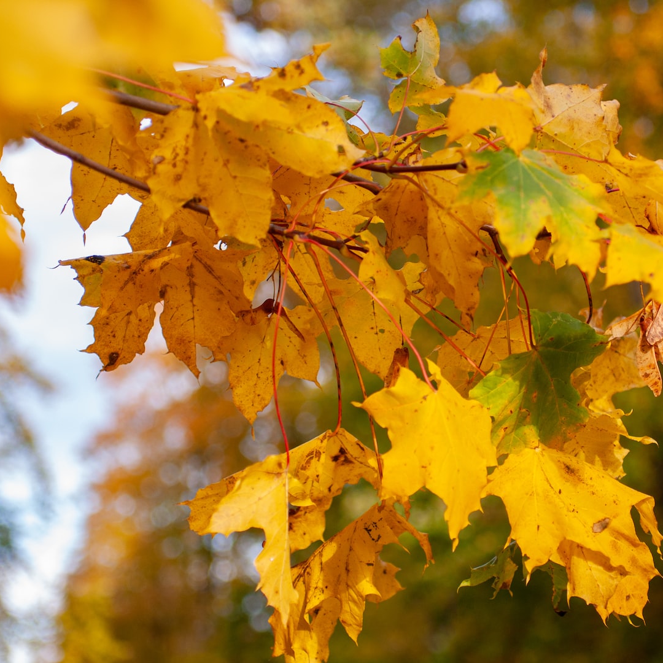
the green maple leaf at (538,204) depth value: 51.6 cm
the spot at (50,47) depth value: 30.2 cm
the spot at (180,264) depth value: 65.5 cm
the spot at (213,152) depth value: 54.7 cm
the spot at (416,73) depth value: 67.3 cm
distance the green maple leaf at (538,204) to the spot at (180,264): 26.9 cm
